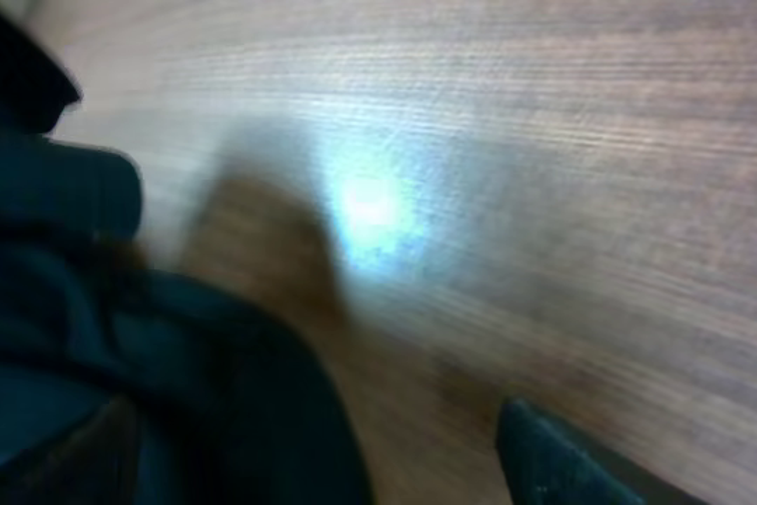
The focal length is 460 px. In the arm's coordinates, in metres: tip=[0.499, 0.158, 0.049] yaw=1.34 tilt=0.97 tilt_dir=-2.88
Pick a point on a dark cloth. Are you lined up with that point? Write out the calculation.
Dark cloth: pixel (32, 331)
Where the gripper would land, going straight down: (437, 424)
Gap right in the picture ≈ -0.142 m
Gap up in the picture ≈ 0.035 m
Picture right, in the arm's axes = (cos(yaw), sin(yaw)) = (cos(1.34), sin(1.34)) = (0.229, 0.973)
Picture up, in the arm's axes = (-sin(yaw), cos(yaw)) = (-0.973, 0.229)
Move = gap right * picture right + gap up * picture up = -0.142 * (0.229, 0.973) + 0.035 * (-0.973, 0.229) = (-0.067, -0.130) m
New position = tip + move = (0.499, 0.158) + (-0.067, -0.130) = (0.432, 0.028) m
Length of the move = sqrt((-0.067)^2 + (-0.130)^2) = 0.146 m
Lined up (within 0.02 m)? 0.146 >= 0.02, so no
